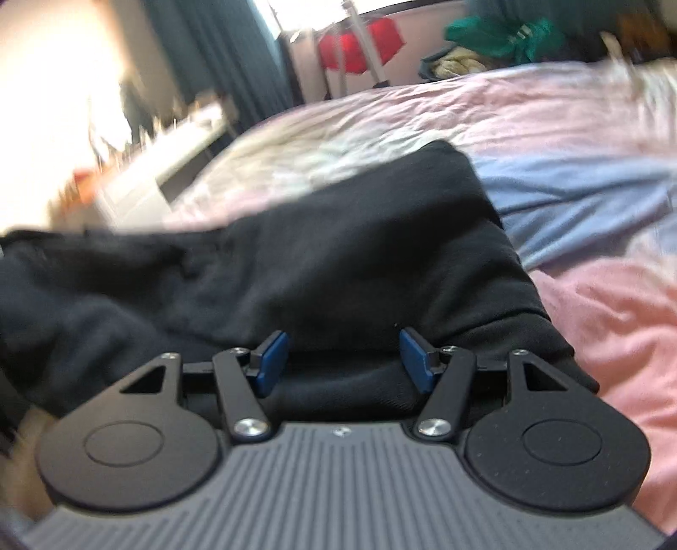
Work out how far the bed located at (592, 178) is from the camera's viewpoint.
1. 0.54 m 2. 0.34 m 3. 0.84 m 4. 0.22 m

4

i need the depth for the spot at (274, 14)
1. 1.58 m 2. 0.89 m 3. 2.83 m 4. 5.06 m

1

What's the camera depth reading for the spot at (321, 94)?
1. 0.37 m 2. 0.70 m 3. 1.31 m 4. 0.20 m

3

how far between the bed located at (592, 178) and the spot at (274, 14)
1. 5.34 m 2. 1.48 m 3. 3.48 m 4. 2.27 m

4

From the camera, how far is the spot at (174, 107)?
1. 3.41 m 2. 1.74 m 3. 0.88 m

2

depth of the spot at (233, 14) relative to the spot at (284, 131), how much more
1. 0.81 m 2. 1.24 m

1

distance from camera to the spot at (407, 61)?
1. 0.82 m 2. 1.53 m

2

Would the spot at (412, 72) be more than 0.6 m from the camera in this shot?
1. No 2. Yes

2

